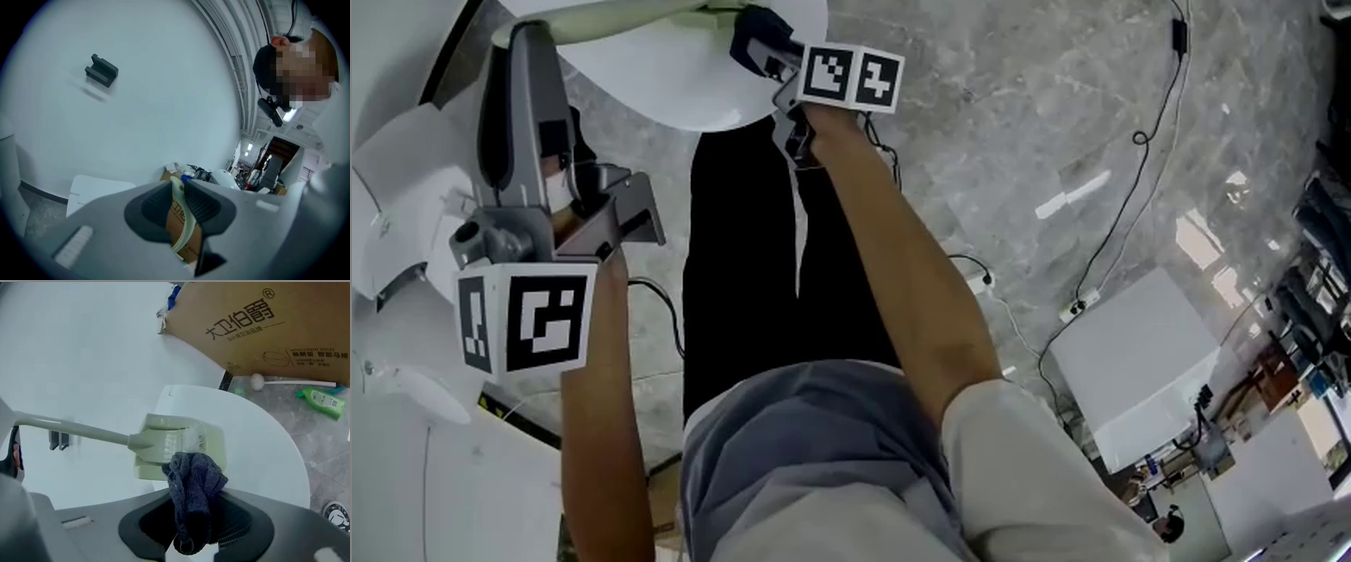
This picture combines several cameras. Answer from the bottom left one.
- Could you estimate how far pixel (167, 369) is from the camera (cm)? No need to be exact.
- I'd say 69 cm.
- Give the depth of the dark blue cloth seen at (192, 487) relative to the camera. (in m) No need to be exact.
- Around 0.08 m.
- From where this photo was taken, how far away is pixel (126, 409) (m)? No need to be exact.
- Roughly 0.70 m.
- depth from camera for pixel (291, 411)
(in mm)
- It's 358 mm away.
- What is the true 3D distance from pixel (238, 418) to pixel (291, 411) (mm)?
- I'd say 524 mm.
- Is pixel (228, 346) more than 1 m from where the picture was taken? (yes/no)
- No.
